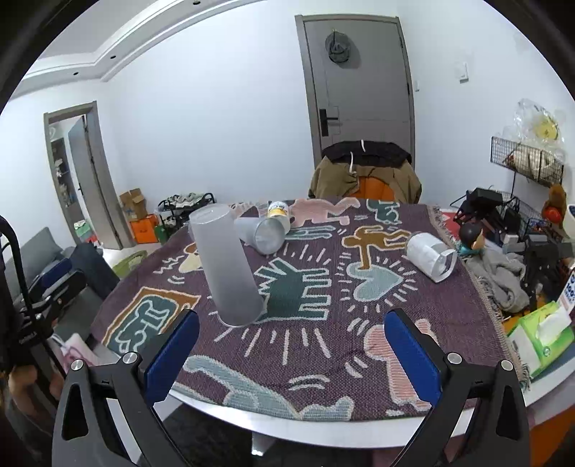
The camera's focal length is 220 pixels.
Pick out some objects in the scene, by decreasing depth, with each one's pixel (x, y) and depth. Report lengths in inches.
- cardboard box: [134, 203]; 84.2 in
- brown jacket: [329, 179]; 45.6 in
- orange chair: [370, 188]; 45.0 in
- white bottle: [279, 210]; 22.7 in
- frosted plastic cup: [267, 235]; 19.4 in
- white paper roll: [427, 252]; 13.9 in
- frosted plastic cup: [234, 290]; 12.4 in
- patterned purple blanket: [319, 350]; 11.2 in

